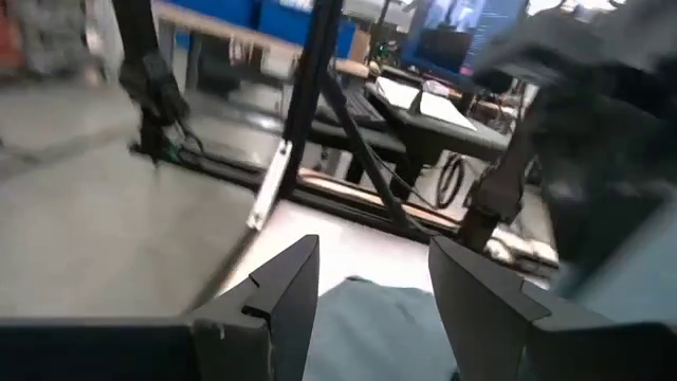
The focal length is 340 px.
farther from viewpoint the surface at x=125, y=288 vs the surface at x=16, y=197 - the surface at x=16, y=197
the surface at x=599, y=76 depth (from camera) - 16.8 centimetres
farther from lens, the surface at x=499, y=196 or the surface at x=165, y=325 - the surface at x=499, y=196
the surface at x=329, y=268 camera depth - 47.8 centimetres
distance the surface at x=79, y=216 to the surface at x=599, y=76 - 189.1 centimetres
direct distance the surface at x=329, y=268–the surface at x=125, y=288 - 113.2 centimetres
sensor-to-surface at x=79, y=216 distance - 152.3 centimetres
